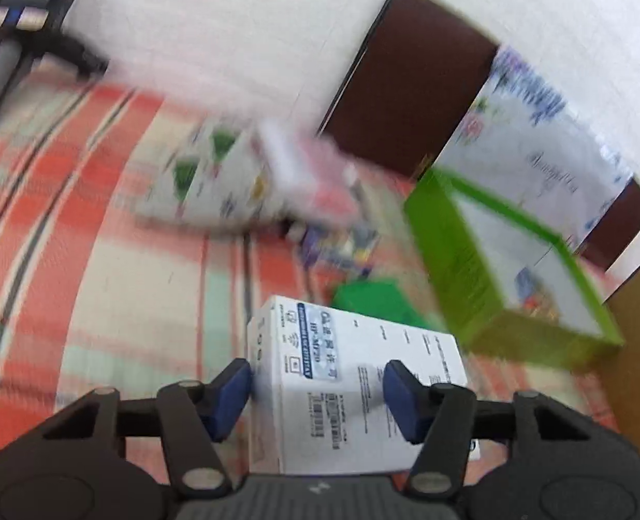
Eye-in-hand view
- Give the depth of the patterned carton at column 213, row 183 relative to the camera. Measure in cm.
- 26.0 cm
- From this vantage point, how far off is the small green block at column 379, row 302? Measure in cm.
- 28.2 cm
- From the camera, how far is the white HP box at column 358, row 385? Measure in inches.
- 5.8 in
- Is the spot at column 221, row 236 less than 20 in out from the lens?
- Yes
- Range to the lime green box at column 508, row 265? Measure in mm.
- 497 mm
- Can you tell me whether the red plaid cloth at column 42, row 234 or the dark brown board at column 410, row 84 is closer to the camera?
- The red plaid cloth
